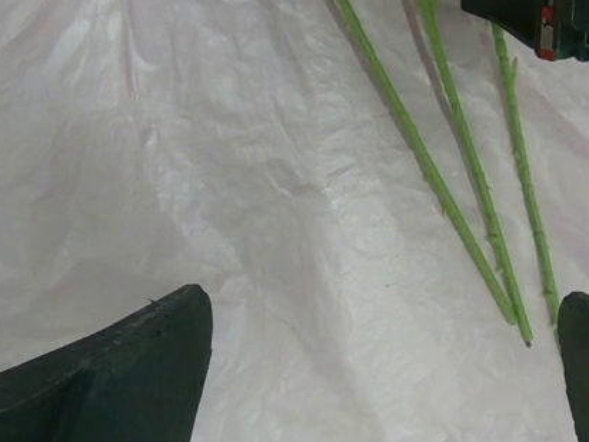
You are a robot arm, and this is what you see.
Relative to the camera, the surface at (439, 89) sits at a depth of 0.29m.
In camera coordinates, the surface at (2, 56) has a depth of 0.24m.
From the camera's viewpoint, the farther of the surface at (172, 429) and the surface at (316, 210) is the surface at (316, 210).
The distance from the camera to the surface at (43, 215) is 0.25m.
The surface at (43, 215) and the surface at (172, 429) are 0.14m apart.
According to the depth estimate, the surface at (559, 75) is 0.32m from the camera.
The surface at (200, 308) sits 0.14m from the camera.
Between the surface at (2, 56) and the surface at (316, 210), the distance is 0.13m.
